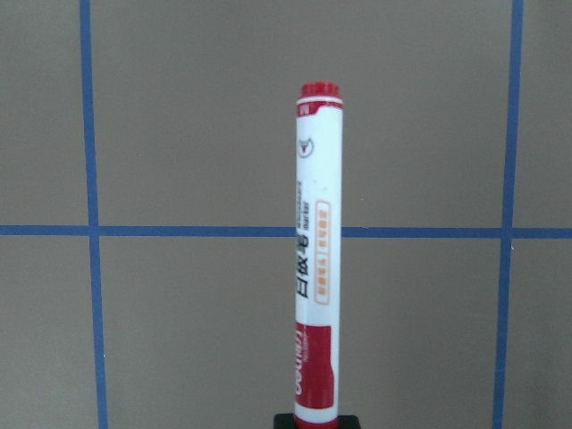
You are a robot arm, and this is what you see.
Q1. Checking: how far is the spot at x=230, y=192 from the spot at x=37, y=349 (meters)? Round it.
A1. 0.26

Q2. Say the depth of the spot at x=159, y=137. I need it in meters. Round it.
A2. 0.40

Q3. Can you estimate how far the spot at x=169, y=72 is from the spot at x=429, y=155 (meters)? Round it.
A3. 0.26

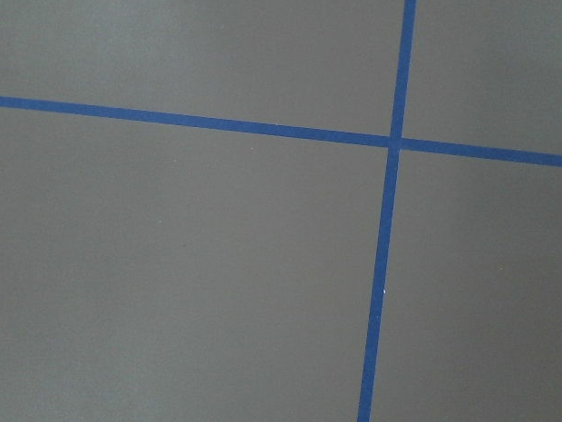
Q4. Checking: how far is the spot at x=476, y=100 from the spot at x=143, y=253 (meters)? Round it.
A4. 0.32

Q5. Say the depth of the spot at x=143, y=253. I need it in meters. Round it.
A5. 0.37

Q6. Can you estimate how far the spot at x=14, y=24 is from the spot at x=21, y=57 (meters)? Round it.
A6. 0.03

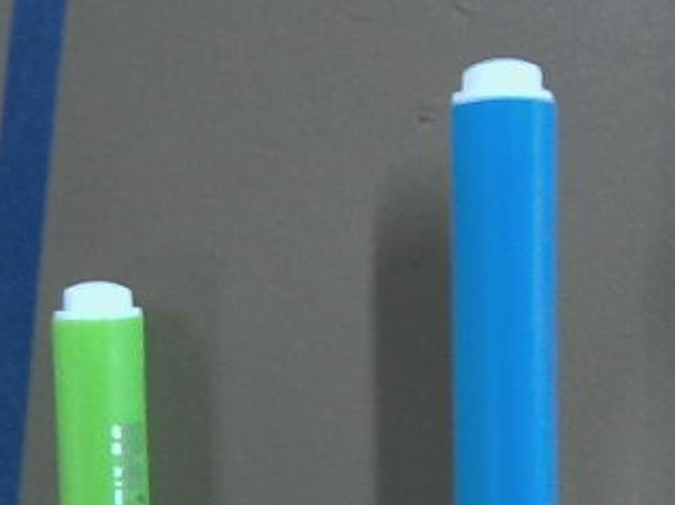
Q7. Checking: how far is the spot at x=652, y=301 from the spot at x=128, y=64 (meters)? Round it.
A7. 0.11

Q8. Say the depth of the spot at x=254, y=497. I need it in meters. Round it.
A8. 0.19

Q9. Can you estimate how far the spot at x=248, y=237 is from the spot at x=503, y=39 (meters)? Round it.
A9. 0.06

